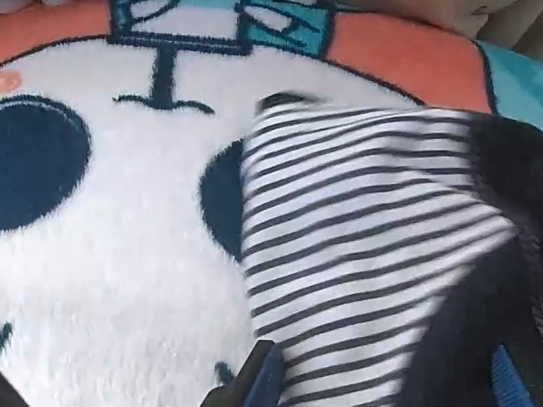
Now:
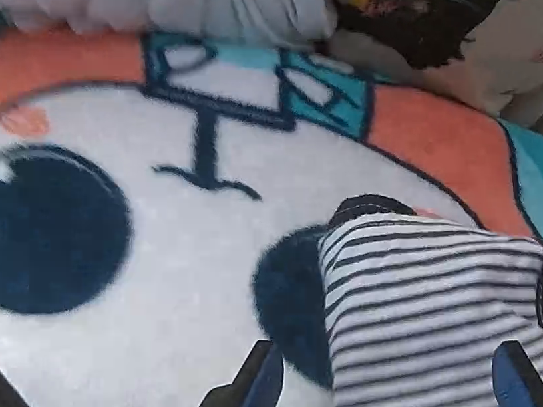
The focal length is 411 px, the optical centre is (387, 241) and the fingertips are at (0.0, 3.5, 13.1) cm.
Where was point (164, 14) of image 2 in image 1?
out of view
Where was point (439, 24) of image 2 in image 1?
out of view
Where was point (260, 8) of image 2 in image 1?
out of view
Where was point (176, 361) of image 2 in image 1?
[122, 256]
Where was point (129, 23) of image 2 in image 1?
out of view
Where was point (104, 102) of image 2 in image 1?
[72, 54]
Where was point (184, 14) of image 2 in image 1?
out of view
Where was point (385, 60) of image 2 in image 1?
out of view
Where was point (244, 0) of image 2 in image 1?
out of view
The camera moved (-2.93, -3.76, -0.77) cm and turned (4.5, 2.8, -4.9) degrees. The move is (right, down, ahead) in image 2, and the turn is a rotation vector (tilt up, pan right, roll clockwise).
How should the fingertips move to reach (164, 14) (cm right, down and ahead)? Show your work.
Match in image 1: out of view, so can't triangulate
Estimated depth ≈ 20.7 cm
Right of the camera ≈ -14.4 cm
Down from the camera ≈ -14.6 cm
From the fingertips = (right, down, depth) - fingertips = (-14.4, -14.6, 20.7) - (0.0, 3.5, 13.1) = (-14.4, -18.1, 7.6) cm
Between the fingers? no
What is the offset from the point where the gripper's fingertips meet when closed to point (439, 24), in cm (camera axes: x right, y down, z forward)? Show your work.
Match in image 1: out of view, so can't triangulate
Estimated depth ≈ 24.7 cm
Right of the camera ≈ 3.5 cm
Down from the camera ≈ -14.6 cm
From the fingertips = (right, down, depth) - fingertips = (3.5, -14.6, 24.7) - (0.0, 3.5, 13.1) = (3.5, -18.1, 11.6) cm
Between the fingers? no
